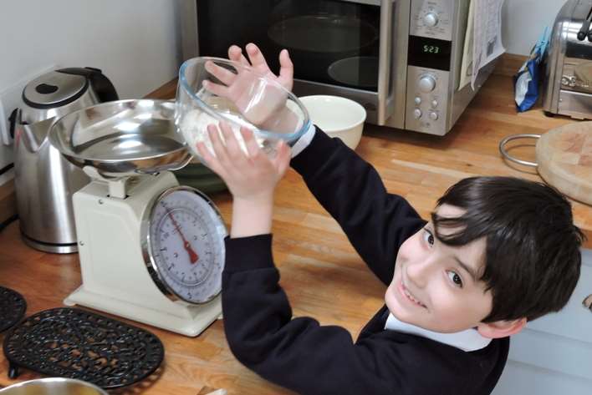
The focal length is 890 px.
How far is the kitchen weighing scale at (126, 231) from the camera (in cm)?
120.7
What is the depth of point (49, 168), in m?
1.372
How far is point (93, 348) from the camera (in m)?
1.151
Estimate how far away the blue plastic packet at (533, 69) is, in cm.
182.1
